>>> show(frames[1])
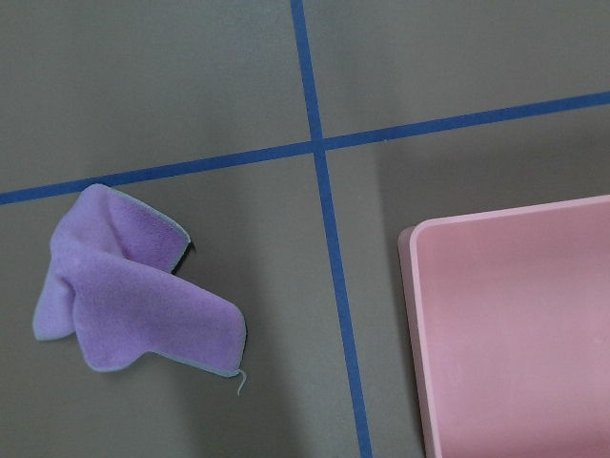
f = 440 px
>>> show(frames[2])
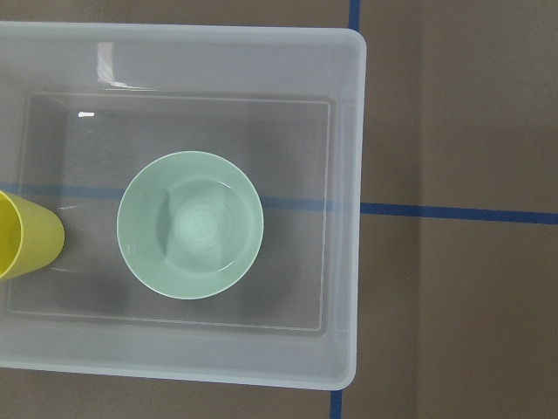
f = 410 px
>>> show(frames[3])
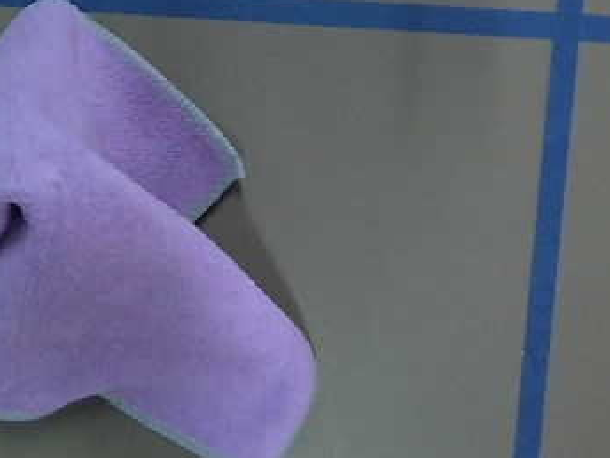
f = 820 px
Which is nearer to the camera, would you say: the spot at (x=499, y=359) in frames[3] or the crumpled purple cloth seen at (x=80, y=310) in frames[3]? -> The crumpled purple cloth seen at (x=80, y=310) in frames[3]
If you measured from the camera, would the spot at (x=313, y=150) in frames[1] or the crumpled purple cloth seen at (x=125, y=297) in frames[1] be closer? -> The crumpled purple cloth seen at (x=125, y=297) in frames[1]
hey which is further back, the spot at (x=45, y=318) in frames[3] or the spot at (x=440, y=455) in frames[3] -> The spot at (x=440, y=455) in frames[3]
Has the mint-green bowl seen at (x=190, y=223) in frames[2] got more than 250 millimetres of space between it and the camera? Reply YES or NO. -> YES
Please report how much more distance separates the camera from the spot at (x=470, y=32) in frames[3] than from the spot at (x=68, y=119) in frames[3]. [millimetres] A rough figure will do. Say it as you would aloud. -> Sixty-nine millimetres
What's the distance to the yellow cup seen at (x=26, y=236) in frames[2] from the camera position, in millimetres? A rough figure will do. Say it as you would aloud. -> Three hundred ten millimetres
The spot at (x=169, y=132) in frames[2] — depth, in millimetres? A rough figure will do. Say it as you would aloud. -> Three hundred eighty-two millimetres
